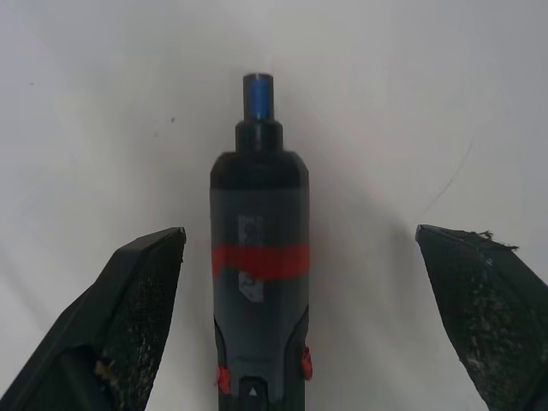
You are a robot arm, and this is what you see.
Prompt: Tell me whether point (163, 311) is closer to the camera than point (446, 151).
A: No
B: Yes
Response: B

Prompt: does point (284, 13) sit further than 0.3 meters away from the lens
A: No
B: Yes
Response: A

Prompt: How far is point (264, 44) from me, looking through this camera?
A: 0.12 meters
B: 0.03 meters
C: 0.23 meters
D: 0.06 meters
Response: A

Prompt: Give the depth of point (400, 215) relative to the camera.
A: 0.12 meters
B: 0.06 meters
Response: A

